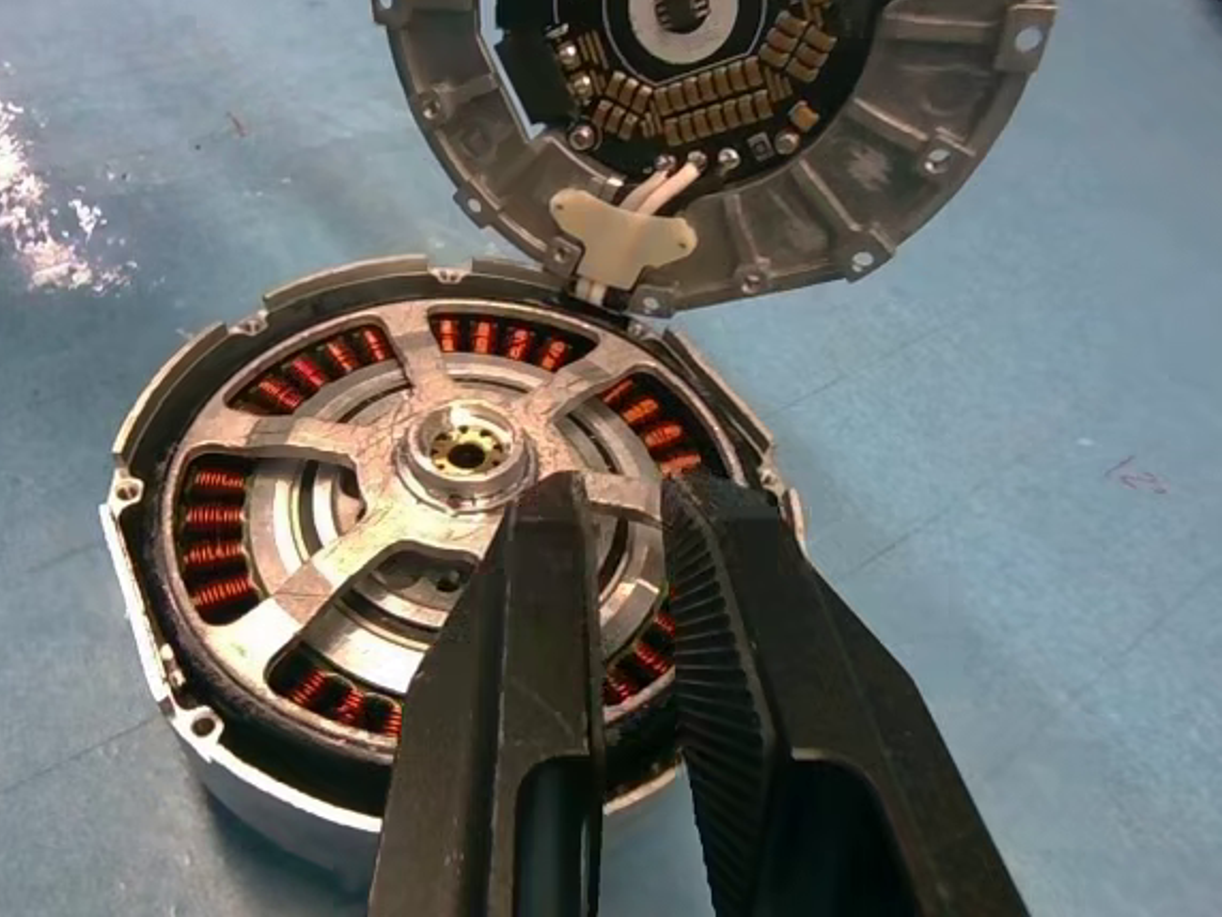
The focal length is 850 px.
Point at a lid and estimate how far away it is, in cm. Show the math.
Pixel: (735, 88)
Opposite edges: (411, 102), (1015, 102)
Apparent size = 1015 − 411 = 604 px
Actual size ≈ 9.0 cm
Depth = focal length × actual size / apparent size = 850 × 9.0 / 604 = 12.7 cm
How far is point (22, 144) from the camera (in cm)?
21.5
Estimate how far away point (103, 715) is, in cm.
12.2
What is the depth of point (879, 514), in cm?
16.4
